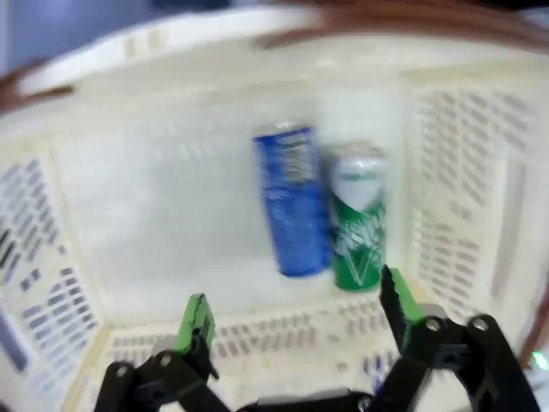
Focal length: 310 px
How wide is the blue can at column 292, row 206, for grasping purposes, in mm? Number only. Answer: 56
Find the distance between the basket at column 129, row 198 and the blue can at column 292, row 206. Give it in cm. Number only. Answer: 15.8
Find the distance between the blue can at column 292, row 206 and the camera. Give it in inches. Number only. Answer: 9.8
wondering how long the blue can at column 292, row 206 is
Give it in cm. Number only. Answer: 13.7
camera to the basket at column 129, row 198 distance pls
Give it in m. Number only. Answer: 0.281
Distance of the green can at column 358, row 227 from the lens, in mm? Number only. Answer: 258
